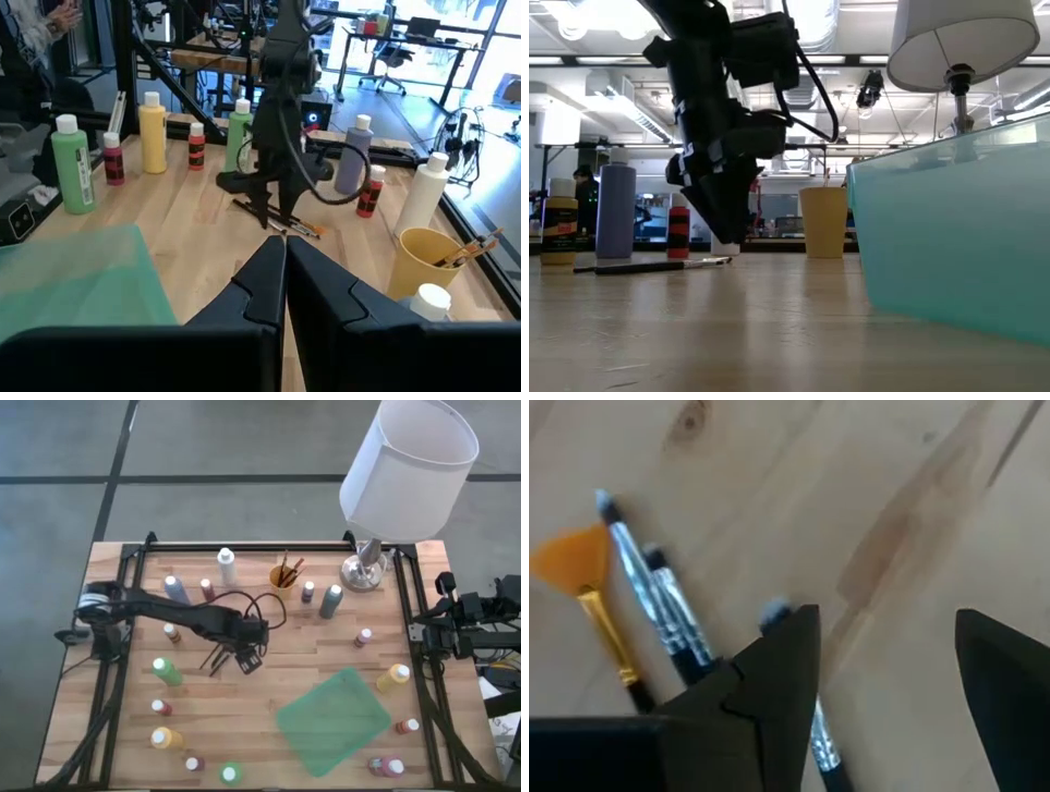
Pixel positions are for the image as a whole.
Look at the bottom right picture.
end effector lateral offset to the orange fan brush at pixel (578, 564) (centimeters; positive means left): 9.0
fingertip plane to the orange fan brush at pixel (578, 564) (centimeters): 2.5
